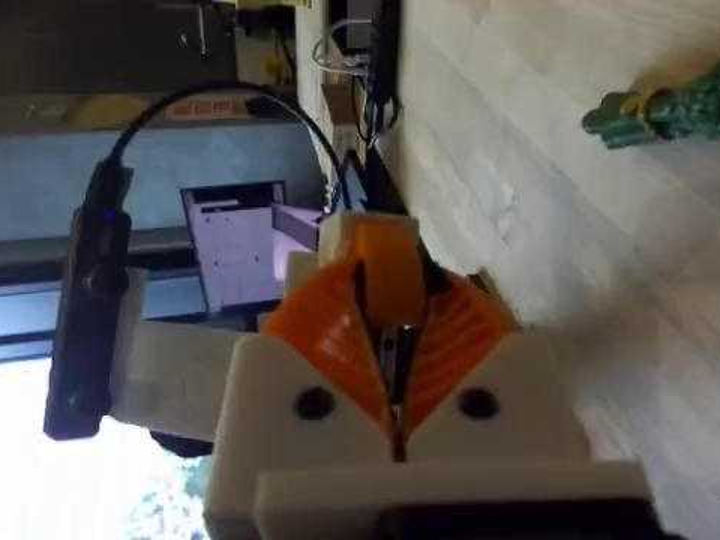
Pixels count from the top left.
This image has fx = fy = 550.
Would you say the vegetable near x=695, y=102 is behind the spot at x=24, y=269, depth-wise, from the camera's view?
no

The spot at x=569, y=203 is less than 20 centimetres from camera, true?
no

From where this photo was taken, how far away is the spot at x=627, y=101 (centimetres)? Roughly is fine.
roughly 27 centimetres

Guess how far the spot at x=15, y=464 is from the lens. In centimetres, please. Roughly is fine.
roughly 247 centimetres

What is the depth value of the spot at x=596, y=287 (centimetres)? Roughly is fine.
roughly 34 centimetres

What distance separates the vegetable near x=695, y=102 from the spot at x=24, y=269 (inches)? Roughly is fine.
roughly 126 inches

